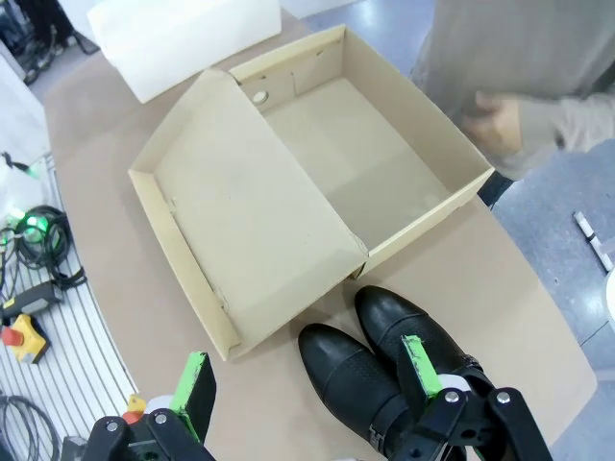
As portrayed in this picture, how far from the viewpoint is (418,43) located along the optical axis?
75.98 inches

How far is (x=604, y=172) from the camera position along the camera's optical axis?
151.5cm

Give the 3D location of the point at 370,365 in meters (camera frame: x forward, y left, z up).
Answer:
(0.391, -0.075, -0.146)

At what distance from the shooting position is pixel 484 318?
0.455 metres

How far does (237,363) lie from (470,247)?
377 millimetres

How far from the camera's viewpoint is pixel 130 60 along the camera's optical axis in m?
0.488

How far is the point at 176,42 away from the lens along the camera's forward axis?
1.700 ft

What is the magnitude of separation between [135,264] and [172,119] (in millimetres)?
227

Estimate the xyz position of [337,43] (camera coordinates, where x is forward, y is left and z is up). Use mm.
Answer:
(518, -52, 330)

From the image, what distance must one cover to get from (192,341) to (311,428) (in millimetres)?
201

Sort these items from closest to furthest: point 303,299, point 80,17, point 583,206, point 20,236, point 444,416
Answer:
1. point 444,416
2. point 303,299
3. point 20,236
4. point 80,17
5. point 583,206

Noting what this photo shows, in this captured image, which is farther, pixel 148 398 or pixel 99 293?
pixel 99 293

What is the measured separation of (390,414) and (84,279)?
0.630m

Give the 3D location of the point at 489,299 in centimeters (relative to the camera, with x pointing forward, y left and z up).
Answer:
(46.5, -27.0, -8.5)

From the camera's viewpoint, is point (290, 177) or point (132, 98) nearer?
point (290, 177)

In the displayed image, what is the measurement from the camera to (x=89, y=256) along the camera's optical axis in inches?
19.67

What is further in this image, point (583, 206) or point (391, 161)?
point (583, 206)

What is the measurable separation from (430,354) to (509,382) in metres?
0.176

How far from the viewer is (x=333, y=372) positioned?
399mm

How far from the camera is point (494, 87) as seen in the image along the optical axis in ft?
1.592

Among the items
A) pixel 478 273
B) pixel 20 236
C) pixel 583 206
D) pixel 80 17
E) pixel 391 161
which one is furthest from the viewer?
pixel 583 206

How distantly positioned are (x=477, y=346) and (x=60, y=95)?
987mm

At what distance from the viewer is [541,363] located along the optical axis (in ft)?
1.407
